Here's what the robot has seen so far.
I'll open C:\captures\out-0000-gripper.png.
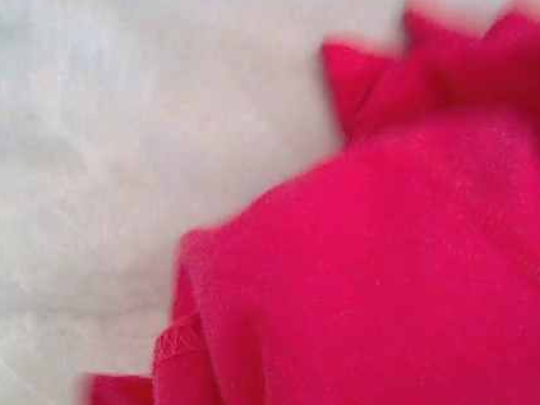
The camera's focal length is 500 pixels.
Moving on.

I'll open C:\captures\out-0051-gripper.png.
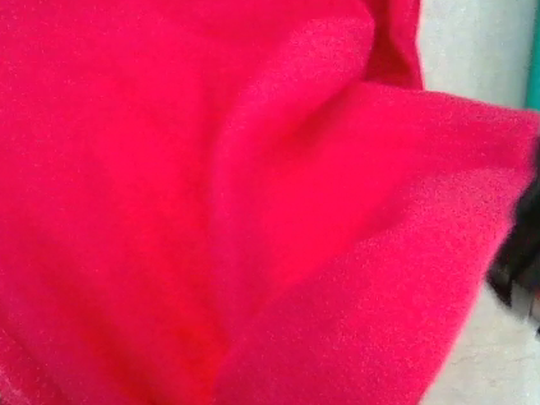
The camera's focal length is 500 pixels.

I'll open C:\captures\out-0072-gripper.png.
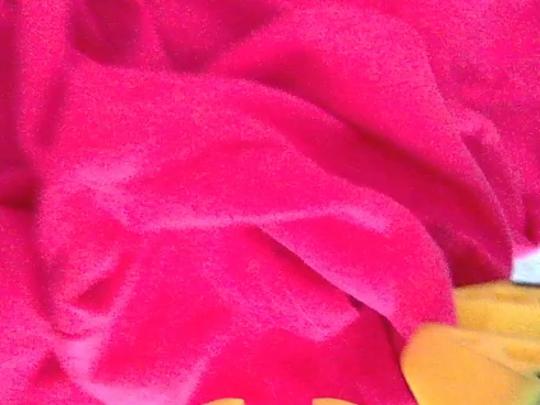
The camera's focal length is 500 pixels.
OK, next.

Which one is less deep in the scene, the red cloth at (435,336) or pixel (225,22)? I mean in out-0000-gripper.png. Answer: The closer one is the red cloth at (435,336).
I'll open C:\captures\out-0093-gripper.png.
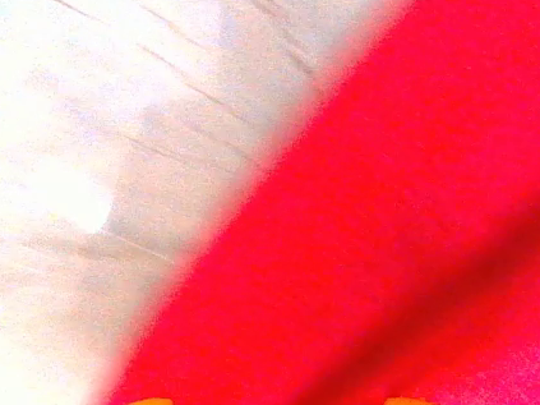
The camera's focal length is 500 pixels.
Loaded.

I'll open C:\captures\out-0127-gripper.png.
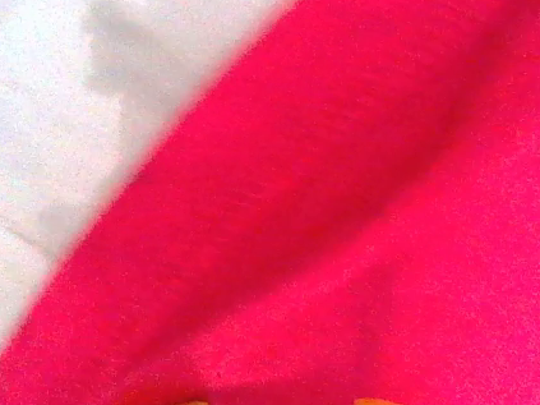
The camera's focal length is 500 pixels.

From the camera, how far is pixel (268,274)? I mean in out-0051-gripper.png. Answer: Around 229 millimetres.
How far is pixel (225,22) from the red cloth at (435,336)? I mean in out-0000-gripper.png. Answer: Around 207 millimetres.
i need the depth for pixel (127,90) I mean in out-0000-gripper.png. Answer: Close to 225 millimetres.
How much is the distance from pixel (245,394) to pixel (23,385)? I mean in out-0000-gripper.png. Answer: Roughly 152 millimetres.
